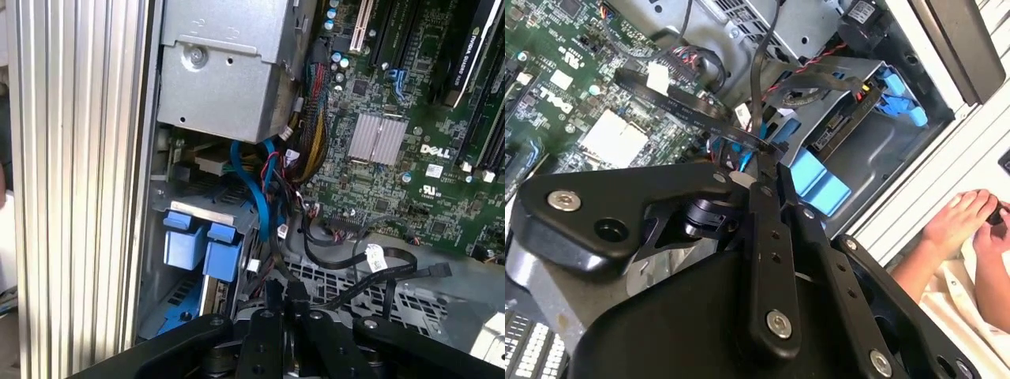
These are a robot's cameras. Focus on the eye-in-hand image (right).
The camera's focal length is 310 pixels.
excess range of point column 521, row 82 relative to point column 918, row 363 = 15.9 cm
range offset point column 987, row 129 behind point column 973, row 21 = 27.2 cm
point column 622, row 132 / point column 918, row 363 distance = 28.0 cm
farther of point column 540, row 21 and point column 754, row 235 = point column 540, row 21
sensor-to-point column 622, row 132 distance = 28.4 cm
